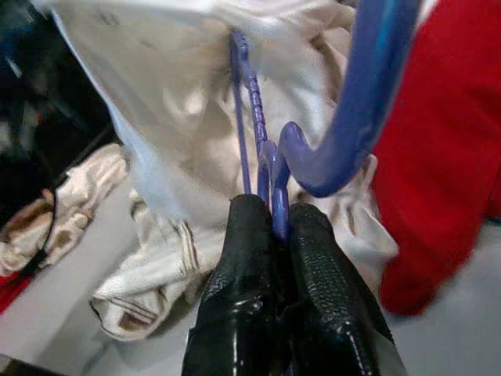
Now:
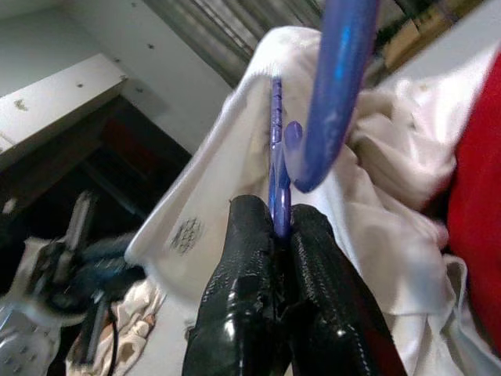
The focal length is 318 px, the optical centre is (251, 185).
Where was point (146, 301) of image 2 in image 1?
[85, 196]
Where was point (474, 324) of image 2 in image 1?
[374, 208]
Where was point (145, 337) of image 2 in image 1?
[83, 228]
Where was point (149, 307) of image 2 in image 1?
[88, 202]
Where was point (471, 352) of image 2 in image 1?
[366, 225]
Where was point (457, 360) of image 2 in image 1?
[355, 230]
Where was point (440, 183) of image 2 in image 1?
hidden
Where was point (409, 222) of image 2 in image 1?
hidden
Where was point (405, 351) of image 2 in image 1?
hidden
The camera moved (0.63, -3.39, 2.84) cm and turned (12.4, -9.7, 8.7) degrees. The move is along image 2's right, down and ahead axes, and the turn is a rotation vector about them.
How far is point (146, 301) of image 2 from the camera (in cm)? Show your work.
In image 1: (85, 196)
Lens distortion: small
With the camera's turn undone = (85, 196) rotated by (-12.4, 9.7, -8.7) degrees = (152, 284)
Disparity in y = 284 − 301 = -17 px
Pixels from centre = 284 − 185 = 99 px
Depth = (focal length × move down − pixels from centre × move ahead) ÷ disparity = (318 × (-3.39) − 99 × 2.84) ÷ (-17) = (-1078.02 − 281.16) ÷ (-17) = -1359.18 ÷ (-17) = 80.0 cm
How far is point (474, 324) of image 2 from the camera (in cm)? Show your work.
In image 1: (374, 208)
Lens distortion: small
With the camera's turn undone = (374, 208) rotated by (-12.4, 9.7, -8.7) degrees = (455, 258)
Disparity in y = 258 − 324 = -66 px
Pixels from centre = 258 − 185 = 73 px
Depth = (focal length × move down − pixels from centre × move ahead) ÷ disparity = (318 × (-3.39) − 73 × 2.84) ÷ (-66) = (-1078.02 − 207.32) ÷ (-66) = -1285.34 ÷ (-66) = 19.5 cm
